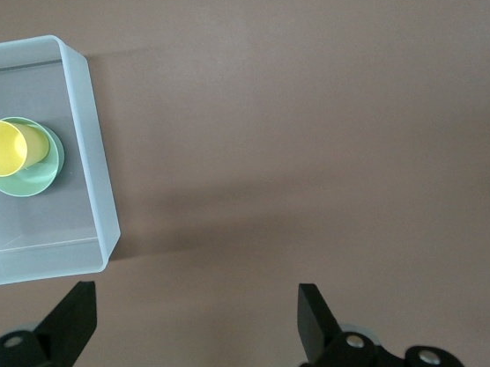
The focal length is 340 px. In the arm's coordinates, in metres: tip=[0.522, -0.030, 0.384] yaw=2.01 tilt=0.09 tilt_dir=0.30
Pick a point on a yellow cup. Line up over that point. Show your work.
Yellow cup: pixel (4, 147)
Where the gripper would land: (217, 155)
Offset right in the image ≈ -0.300 m
Offset up in the image ≈ 0.028 m
Image right, in the arm's axes = (cos(yaw), sin(yaw)) = (cos(2.01), sin(2.01)) = (-0.425, 0.905)
Image up, in the arm's axes = (-sin(yaw), cos(yaw)) = (-0.905, -0.425)
Move = offset right × image right + offset up × image up = -0.300 × (-0.425, 0.905) + 0.028 × (-0.905, -0.425) = (0.102, -0.283) m
Target = tip + move = (0.522, -0.030) + (0.102, -0.283) = (0.624, -0.313) m
Distance to move = √(0.102² + (-0.283)²) = 0.301 m
Lined up before moving (within 0.02 m)? 0.301 ≥ 0.02, so no
